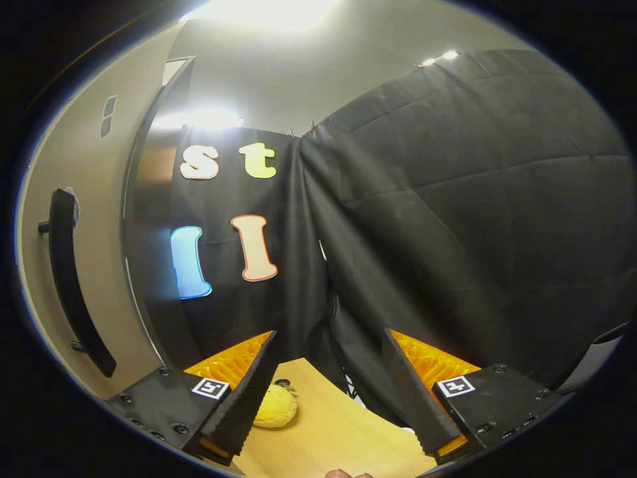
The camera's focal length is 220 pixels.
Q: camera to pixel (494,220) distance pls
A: Around 423 mm.
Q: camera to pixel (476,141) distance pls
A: Around 430 mm.
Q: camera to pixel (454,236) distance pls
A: Around 526 mm.
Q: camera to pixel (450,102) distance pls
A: Around 461 mm.
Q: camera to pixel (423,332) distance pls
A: Around 595 mm.
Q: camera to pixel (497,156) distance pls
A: Around 388 mm.
